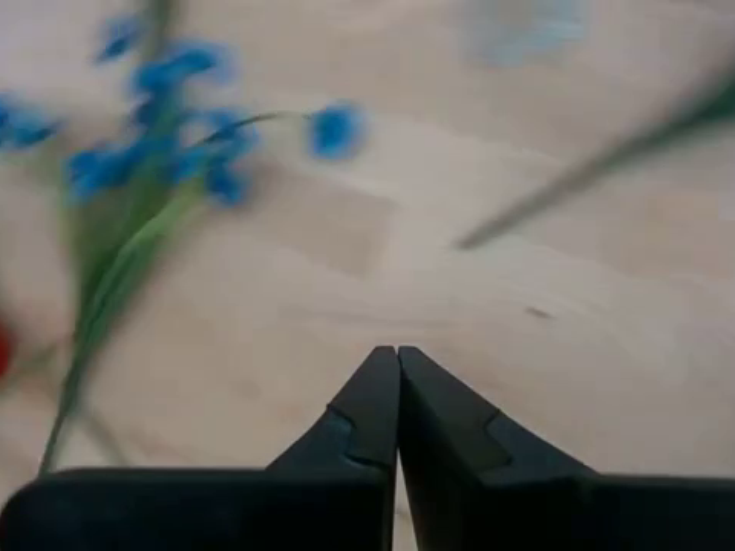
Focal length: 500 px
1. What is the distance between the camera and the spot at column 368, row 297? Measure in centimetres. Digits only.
28.5
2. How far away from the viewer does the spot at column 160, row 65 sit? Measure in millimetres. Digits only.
316
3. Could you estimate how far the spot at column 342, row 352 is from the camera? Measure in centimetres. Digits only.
28.5
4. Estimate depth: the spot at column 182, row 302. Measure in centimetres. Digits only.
30.7
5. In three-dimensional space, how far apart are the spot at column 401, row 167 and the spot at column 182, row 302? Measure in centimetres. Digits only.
15.9
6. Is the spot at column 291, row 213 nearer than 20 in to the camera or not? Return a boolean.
True
